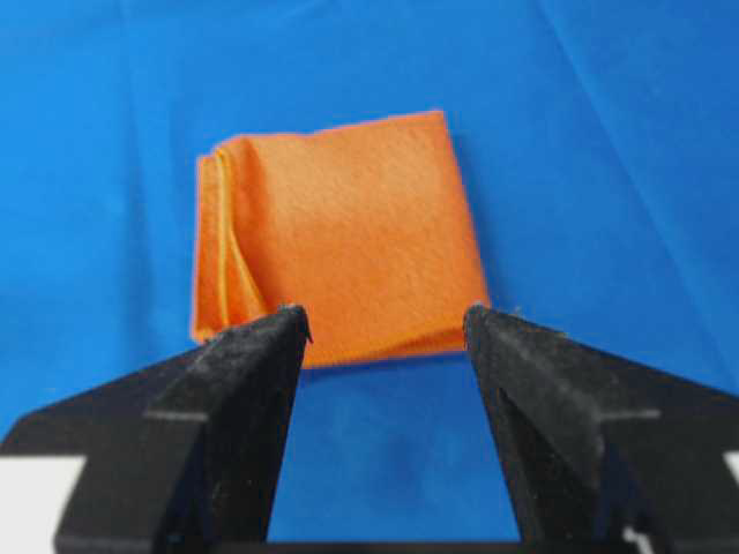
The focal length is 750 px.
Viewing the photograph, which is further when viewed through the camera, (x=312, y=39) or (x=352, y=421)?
(x=312, y=39)

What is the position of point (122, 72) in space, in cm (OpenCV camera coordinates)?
(-15.1, -13.5, 46.7)

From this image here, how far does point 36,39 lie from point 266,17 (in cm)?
15.0

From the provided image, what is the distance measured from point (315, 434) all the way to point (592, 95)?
0.262 meters

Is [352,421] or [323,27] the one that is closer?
[352,421]

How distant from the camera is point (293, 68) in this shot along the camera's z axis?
0.464 meters

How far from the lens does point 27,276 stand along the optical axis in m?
0.396

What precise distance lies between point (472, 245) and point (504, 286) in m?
0.026

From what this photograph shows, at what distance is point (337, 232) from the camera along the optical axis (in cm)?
37.5

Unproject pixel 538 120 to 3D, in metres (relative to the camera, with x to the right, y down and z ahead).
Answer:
(0.101, -0.097, 0.435)

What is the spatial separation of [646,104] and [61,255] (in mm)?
342

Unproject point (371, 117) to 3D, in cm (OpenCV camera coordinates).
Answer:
(0.4, -10.0, 44.1)

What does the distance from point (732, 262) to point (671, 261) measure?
3.1 cm

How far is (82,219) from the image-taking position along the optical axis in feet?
1.343

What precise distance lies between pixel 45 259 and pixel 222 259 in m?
0.106

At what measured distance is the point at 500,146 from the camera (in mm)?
425

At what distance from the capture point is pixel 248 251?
370 millimetres

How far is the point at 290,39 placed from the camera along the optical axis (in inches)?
18.81

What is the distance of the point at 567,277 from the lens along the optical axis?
1.240 ft

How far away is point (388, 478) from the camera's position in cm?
33.1
